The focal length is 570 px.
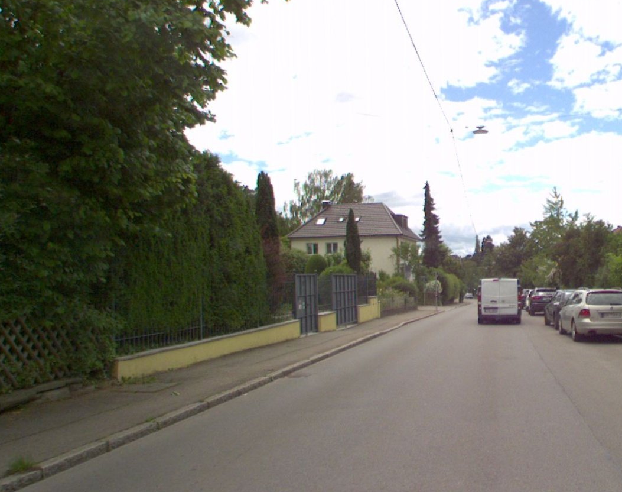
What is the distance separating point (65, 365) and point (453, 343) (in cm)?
898

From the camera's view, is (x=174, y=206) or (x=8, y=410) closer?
(x=8, y=410)

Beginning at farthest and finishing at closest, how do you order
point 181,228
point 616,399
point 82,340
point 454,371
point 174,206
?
point 181,228, point 174,206, point 454,371, point 82,340, point 616,399

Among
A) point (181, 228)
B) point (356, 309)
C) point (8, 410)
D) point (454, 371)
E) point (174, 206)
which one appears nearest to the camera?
point (8, 410)

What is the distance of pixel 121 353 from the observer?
10634 mm

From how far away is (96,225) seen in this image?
9.05 m

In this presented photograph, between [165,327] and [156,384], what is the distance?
172 cm

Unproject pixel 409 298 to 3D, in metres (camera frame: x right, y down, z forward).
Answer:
(6.68, 3.46, 38.56)

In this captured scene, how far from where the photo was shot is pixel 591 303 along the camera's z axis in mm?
13607

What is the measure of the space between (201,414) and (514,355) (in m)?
6.71

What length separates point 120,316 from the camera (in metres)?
10.5

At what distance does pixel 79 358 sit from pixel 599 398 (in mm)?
7396

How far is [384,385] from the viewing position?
9.01 metres

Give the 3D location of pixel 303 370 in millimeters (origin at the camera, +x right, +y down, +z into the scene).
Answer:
(-60, 2452, 11859)

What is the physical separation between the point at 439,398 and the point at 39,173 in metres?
5.59

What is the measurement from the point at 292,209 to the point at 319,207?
396 centimetres

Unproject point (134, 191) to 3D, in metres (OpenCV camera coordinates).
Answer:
(-2.21, -0.70, 8.96)

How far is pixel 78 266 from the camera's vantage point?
942cm

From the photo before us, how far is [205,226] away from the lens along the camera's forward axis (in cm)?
1321

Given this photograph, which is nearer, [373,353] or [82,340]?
[82,340]

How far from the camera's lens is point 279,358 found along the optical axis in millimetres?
13315

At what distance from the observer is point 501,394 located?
742cm

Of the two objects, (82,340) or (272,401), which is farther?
(82,340)
